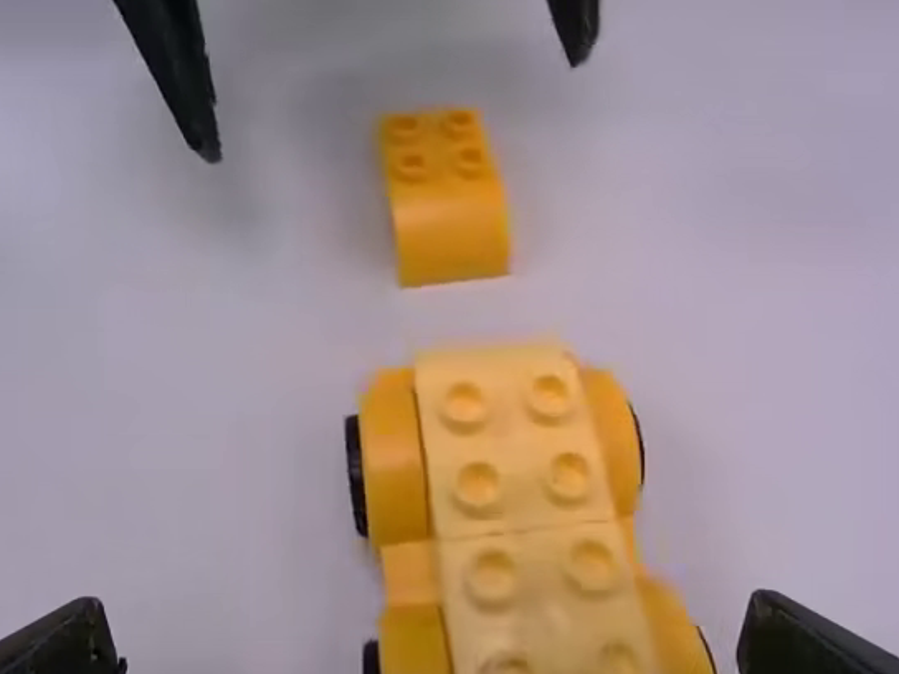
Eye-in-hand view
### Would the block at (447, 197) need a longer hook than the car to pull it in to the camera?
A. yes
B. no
A

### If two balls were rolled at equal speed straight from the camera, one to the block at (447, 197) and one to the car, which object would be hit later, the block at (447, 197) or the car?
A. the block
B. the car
A

